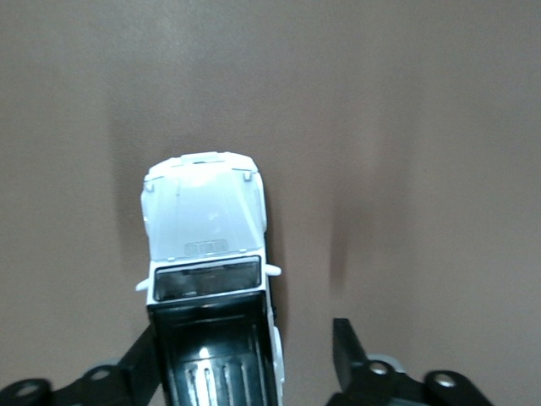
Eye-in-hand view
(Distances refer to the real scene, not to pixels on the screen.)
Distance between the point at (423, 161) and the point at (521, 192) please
5.8 cm

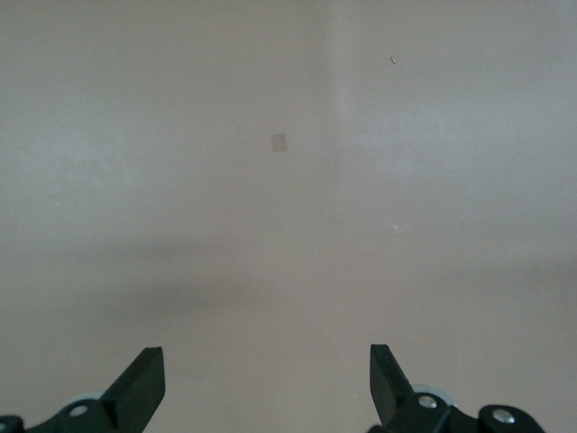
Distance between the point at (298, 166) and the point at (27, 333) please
56.6 cm

